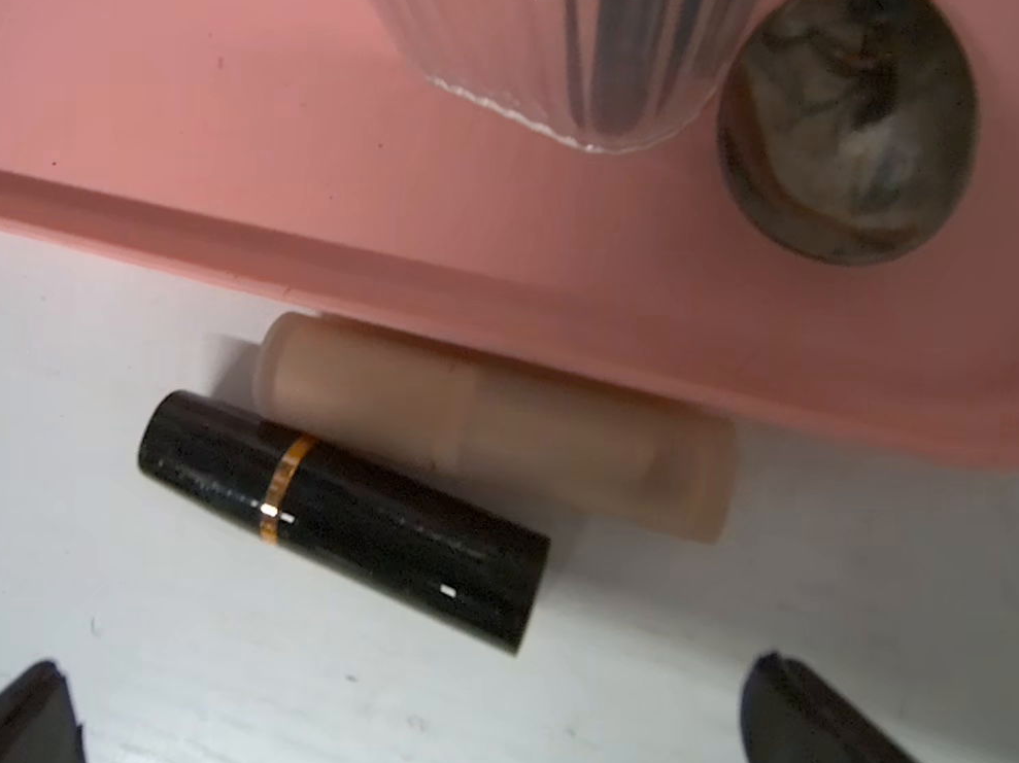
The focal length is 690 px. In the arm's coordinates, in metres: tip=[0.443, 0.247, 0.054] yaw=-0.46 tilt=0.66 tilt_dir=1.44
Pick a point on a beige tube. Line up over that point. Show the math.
Beige tube: at (540, 432)
Where the gripper would land: (448, 641)
Offset right in the picture ~ 0.016 m
Offset up in the picture ~ 0.033 m
Picture right, in the arm's axes = (cos(yaw), sin(yaw)) = (cos(-0.46), sin(-0.46)) = (0.896, -0.444)
Picture up, in the arm's axes = (-sin(yaw), cos(yaw)) = (0.444, 0.896)
Move = offset right * picture right + offset up * picture up = 0.016 * (0.896, -0.444) + 0.033 * (0.444, 0.896) = (0.029, 0.022) m
Target = tip + move = (0.443, 0.247) + (0.029, 0.022) = (0.472, 0.269) m
Length of the move = sqrt(0.029**2 + 0.022**2) = 0.036 m
Lined up to begin with (within 0.02 m)? 0.036 >= 0.02, so no
